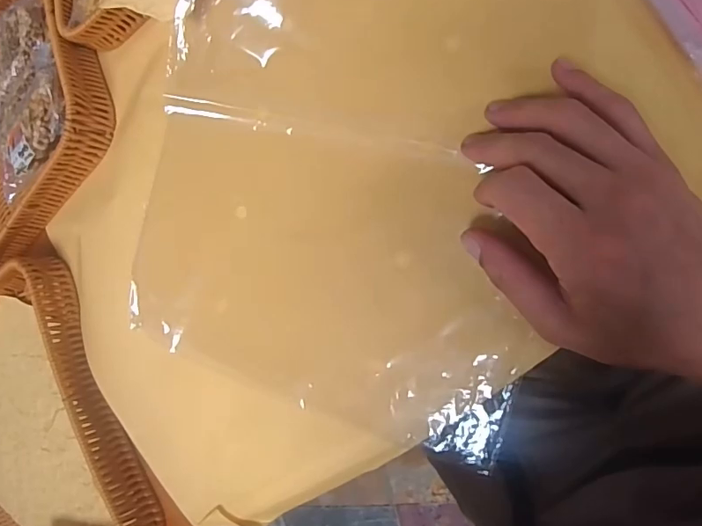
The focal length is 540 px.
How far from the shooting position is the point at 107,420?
14.31 inches

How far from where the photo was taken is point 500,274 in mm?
239

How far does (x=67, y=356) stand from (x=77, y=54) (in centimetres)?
23.0

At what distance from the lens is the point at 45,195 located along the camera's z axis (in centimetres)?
37.3

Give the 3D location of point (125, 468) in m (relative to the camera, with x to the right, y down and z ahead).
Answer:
(-0.171, 0.154, 0.361)

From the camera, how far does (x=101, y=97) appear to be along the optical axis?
366mm

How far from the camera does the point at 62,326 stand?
14.66 inches

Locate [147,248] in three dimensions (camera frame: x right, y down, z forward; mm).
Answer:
(-136, -8, 344)

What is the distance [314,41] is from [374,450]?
237 mm

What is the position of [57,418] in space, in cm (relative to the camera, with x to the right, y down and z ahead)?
(-25.4, 13.5, 40.2)

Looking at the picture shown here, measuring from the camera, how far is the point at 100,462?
346 mm

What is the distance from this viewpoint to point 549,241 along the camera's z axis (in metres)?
0.197

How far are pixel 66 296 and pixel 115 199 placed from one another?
0.095 meters

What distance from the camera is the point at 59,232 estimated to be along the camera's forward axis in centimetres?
39.6

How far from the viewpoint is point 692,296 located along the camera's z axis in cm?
18.9
